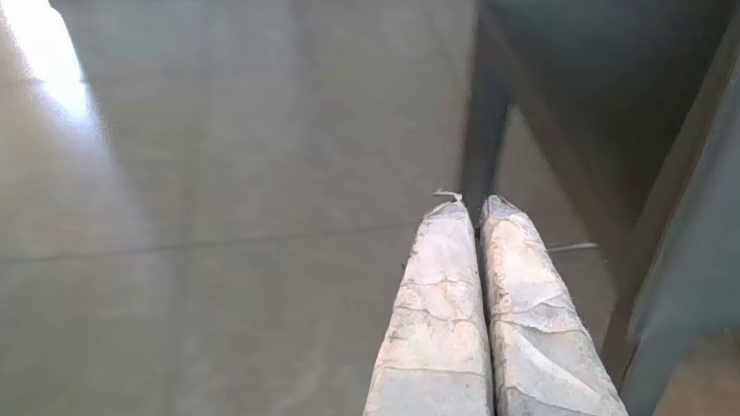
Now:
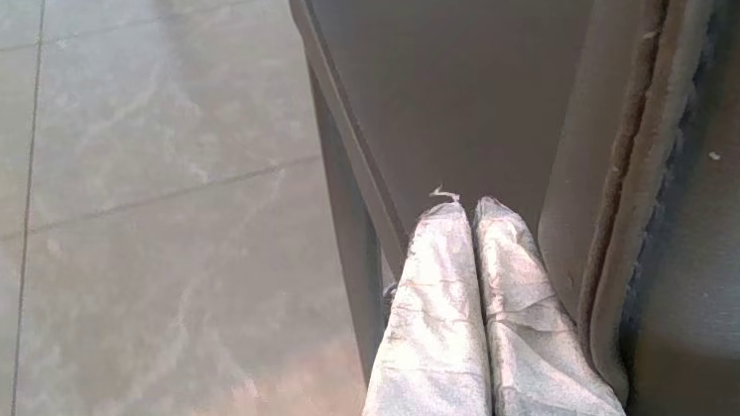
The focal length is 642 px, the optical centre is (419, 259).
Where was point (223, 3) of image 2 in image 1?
[368, 58]
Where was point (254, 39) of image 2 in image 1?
[394, 96]
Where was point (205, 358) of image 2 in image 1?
[338, 390]
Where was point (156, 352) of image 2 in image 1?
[294, 376]
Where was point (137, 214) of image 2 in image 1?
[283, 245]
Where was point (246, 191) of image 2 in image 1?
[381, 240]
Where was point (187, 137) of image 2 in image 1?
[331, 180]
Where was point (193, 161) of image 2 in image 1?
[335, 204]
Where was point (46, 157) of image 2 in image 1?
[205, 180]
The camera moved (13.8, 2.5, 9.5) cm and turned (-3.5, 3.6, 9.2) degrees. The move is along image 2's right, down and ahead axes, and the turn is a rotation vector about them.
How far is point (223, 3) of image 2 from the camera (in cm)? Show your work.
Match in image 1: (368, 58)
Lens distortion: small
With the camera's turn undone = (368, 58) rotated by (3.5, -3.6, -9.2) degrees = (290, 27)
Shift in x = 290 - 223 = 67 px
Pixels from centre = 290 - 419 = -129 px
Depth = (focal length * move right - pixels from centre * move ahead) / shift = (642 * 13.8 - (-129) * 9.5) / 67 = (8859.6 - (-1225.5)) / 67 = 10085.1 / 67 = 150.5 cm
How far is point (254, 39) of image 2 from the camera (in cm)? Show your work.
Match in image 1: (394, 96)
Lens distortion: small
With the camera's turn undone = (394, 96) rotated by (3.5, -3.6, -9.2) degrees = (323, 62)
Shift in x = 323 - 254 = 69 px
Pixels from centre = 323 - 419 = -96 px
Depth = (focal length * move right - pixels from centre * move ahead) / shift = (642 * 13.8 - (-96) * 9.5) / 69 = (8859.6 - (-912)) / 69 = 9771.6 / 69 = 141.6 cm
